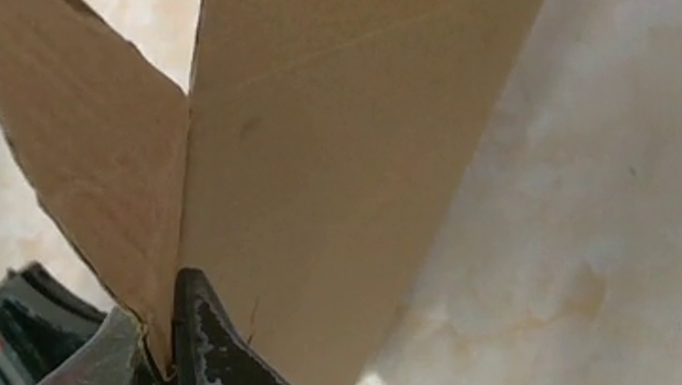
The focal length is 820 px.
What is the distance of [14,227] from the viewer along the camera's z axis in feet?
1.75

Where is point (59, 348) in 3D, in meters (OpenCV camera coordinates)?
(-0.128, 0.071, 0.358)

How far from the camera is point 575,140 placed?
32.1 cm

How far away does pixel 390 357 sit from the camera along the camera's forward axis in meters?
0.36

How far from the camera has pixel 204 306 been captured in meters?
0.12

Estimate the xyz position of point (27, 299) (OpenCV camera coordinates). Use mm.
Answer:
(-143, 49, 356)

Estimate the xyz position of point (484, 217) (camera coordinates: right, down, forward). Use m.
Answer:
(0.055, 0.010, 0.338)

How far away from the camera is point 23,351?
1.138 ft

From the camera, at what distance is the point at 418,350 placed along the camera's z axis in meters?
0.35

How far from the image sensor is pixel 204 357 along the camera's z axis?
0.321ft

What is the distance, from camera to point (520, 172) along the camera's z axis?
33.2 cm

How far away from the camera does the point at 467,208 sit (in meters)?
0.34
